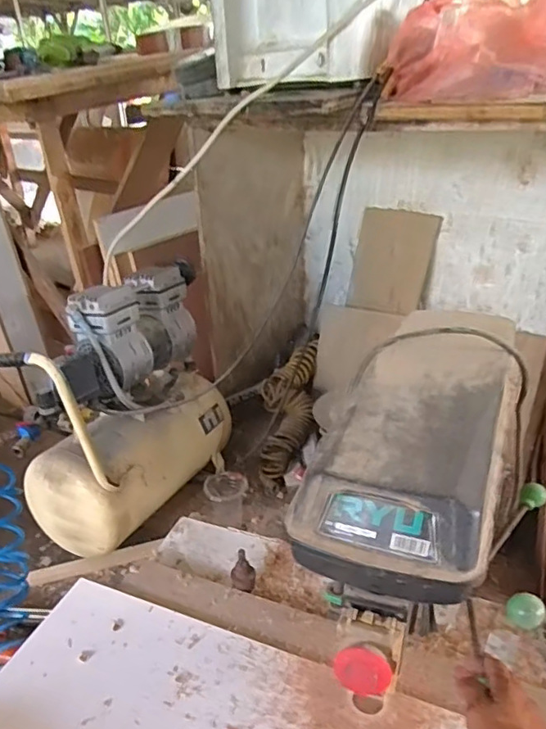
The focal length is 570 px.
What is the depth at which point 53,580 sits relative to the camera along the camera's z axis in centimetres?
106.7

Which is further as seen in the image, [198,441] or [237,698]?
[198,441]

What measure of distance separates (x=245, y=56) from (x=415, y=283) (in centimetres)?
57.8

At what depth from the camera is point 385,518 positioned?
39.9 cm

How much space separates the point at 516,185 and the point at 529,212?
0.056 m

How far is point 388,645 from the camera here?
39.7 cm

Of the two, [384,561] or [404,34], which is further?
[404,34]

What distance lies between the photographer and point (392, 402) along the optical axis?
0.498 meters

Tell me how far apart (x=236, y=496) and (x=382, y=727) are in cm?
63.6

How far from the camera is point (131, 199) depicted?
1466 millimetres

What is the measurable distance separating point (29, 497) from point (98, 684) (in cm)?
50.6

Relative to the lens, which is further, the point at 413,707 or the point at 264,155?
the point at 264,155

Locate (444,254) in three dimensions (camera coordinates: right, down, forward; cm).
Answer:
(36.2, -22.4, 134.3)

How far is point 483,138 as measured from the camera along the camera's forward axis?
1.210 metres

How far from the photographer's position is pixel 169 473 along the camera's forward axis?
1138mm

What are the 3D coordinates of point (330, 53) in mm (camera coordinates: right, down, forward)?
(77, -444, 944)

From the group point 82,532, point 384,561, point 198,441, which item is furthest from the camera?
point 198,441

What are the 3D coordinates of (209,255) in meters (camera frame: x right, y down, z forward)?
(-0.152, -0.242, 1.365)

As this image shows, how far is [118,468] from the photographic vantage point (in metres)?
1.011

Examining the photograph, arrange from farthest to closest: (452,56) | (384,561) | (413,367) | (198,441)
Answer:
(198,441) > (452,56) > (413,367) > (384,561)

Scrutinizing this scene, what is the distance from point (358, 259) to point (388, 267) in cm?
8.3

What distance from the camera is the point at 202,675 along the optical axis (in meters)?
0.625

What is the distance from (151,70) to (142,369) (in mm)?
582
